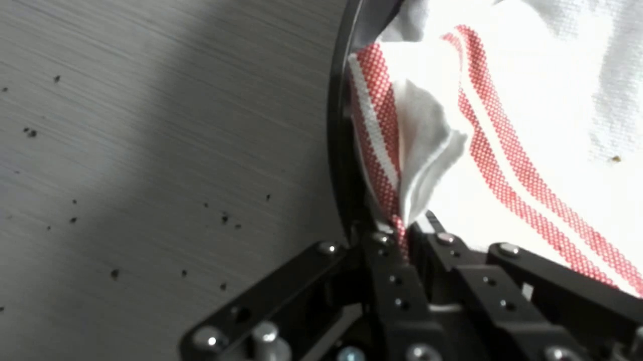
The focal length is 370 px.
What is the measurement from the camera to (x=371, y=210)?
0.157m

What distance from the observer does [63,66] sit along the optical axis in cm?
23.0

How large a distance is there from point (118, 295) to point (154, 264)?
3.7 centimetres

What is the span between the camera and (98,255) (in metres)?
0.253

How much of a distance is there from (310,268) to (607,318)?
80mm

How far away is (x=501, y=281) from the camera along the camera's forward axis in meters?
0.099

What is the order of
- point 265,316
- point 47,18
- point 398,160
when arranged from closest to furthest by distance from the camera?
1. point 265,316
2. point 398,160
3. point 47,18

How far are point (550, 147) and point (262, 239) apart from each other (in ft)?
0.582

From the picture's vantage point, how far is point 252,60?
218 mm

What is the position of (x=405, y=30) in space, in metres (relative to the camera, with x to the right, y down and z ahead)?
(0.041, -0.073, 0.179)

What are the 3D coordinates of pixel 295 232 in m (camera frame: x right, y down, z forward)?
(-0.017, 0.033, 0.237)

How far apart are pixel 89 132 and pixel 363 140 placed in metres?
0.188

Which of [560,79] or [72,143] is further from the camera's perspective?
[72,143]

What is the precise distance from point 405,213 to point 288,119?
10.9 cm

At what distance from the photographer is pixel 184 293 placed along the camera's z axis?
253 mm

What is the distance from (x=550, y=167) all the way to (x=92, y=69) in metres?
0.275

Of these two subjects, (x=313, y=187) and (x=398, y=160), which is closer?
(x=398, y=160)

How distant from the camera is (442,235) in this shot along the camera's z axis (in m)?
0.132

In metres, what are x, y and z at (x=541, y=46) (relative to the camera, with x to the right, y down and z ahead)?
(0.117, -0.072, 0.197)

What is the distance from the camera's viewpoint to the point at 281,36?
0.214 metres

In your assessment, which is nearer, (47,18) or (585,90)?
(585,90)

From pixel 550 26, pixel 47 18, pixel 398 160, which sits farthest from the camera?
pixel 47 18

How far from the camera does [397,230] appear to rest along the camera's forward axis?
0.462 feet
